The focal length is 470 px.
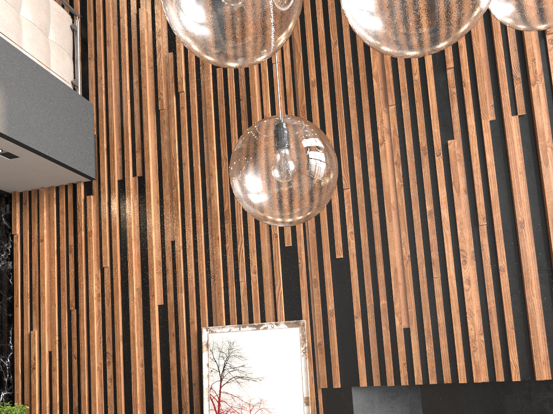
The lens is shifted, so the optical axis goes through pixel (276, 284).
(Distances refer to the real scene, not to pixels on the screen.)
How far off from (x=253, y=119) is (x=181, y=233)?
0.95 meters

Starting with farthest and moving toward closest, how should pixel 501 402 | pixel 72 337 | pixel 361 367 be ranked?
pixel 72 337, pixel 501 402, pixel 361 367

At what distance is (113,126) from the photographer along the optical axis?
142 inches

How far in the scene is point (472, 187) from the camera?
116 inches

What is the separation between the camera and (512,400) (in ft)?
10.5

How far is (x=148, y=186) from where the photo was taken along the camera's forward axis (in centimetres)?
348

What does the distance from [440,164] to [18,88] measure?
2674 millimetres

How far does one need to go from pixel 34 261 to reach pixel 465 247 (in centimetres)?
315

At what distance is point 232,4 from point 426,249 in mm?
2515

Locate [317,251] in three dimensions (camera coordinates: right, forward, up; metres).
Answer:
(0.27, 3.16, 0.22)

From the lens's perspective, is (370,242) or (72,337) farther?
(72,337)

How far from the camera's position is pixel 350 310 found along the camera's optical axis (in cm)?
307

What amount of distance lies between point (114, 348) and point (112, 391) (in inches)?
12.2

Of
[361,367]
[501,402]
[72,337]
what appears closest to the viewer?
[361,367]

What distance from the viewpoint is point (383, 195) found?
10.1 feet

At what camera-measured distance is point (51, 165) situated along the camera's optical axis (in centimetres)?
330

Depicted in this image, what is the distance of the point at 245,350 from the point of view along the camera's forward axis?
3169 millimetres

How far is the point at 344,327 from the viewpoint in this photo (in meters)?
3.07

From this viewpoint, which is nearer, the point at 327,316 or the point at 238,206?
the point at 327,316

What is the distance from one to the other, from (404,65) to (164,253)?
2087 mm

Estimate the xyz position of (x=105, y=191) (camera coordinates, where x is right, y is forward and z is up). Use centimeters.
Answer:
(-130, 358, 70)

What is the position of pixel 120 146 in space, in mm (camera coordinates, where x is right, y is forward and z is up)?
(-1190, 3611, 1052)

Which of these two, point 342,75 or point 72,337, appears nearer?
point 342,75
